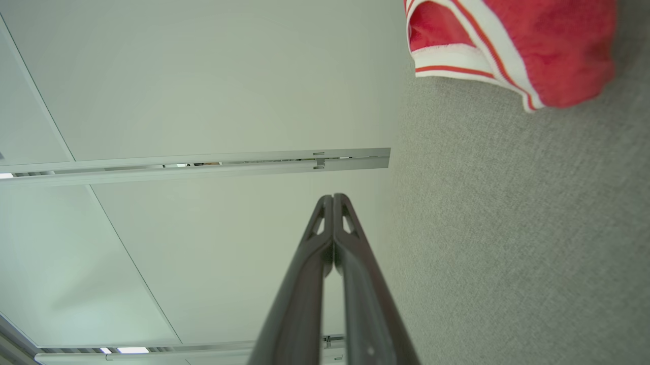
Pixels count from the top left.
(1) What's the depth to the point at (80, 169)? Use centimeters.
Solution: About 76.6 centimeters
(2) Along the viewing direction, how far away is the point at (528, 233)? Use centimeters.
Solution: About 15.4 centimeters
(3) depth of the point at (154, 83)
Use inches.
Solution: About 26.5 inches
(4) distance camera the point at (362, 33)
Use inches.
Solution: About 25.1 inches
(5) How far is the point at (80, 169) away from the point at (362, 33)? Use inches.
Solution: About 37.3 inches
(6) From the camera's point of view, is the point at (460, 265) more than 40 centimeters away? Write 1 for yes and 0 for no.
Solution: 0
